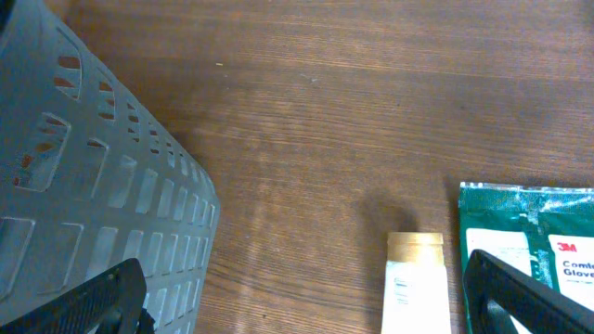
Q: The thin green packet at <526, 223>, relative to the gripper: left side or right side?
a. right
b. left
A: a. right
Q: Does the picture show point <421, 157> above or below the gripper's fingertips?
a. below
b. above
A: b. above
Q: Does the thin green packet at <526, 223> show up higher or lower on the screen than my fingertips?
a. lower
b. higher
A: b. higher
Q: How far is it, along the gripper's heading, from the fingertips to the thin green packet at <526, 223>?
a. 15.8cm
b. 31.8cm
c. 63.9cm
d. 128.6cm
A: a. 15.8cm
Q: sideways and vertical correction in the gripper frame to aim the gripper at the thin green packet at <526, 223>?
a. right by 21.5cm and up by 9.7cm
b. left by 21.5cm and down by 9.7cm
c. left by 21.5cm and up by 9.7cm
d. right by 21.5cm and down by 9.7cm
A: d. right by 21.5cm and down by 9.7cm
